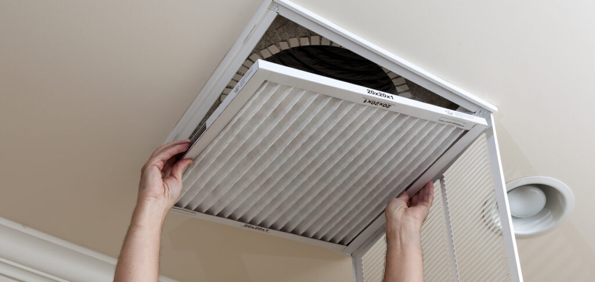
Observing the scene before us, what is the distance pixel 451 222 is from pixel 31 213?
1.07m

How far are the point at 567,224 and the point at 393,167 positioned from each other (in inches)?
22.1

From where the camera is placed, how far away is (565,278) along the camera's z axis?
1400 mm

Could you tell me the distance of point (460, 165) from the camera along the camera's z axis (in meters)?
1.10

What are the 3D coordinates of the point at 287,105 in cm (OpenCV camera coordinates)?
(-2, -6, 89)

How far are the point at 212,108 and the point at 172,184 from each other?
0.57ft

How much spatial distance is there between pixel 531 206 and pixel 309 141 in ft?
2.25

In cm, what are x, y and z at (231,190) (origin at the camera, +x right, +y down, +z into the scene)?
(-14, 10, 106)

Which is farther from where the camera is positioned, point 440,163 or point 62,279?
point 62,279

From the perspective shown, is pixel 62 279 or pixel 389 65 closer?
pixel 389 65

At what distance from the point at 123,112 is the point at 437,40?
67 centimetres

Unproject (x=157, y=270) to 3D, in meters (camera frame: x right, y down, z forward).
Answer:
(-0.26, 0.24, 0.92)

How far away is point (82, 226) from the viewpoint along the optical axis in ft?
4.47

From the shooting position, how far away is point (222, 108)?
2.88ft

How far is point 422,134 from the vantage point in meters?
1.00

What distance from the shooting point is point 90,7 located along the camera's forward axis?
0.93 metres

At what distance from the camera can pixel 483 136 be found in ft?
3.52

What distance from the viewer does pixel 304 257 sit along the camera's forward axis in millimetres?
1440

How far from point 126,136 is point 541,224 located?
104 cm

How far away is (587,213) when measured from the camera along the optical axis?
1.27 meters

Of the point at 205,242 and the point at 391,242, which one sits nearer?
the point at 391,242
